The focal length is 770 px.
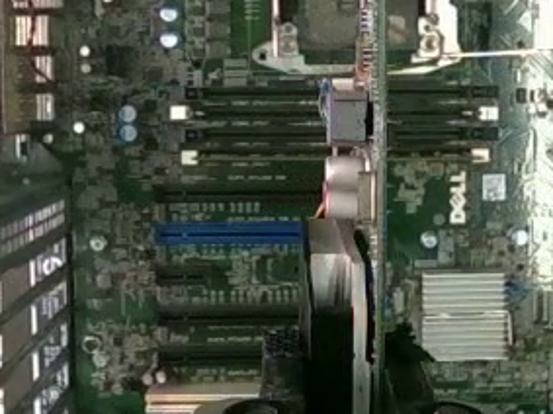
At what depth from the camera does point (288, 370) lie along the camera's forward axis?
13.7 cm

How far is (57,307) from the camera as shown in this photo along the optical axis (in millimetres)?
375

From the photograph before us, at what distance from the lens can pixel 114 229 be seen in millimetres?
390

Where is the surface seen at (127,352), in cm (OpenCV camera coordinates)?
(-7.4, 7.2, 39.9)

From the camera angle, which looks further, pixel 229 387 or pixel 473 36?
pixel 229 387

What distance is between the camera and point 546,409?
0.40m

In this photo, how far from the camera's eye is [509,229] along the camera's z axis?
38.5cm

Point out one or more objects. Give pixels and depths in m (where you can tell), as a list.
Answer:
- motherboard [544, 168]: 0.380 m
- gpu [348, 131]

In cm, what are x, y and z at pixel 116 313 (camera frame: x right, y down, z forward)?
(-8.0, 5.2, 39.6)

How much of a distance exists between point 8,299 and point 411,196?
19.1 cm

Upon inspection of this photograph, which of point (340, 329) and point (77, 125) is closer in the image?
point (340, 329)

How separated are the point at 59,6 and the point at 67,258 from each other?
0.403 ft

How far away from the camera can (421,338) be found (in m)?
0.39

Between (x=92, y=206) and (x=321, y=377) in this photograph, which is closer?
(x=321, y=377)

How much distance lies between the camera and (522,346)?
393 mm

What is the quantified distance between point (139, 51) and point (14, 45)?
0.06 meters

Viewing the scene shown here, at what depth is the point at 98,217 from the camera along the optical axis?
15.33 inches

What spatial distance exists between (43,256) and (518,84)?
240 millimetres
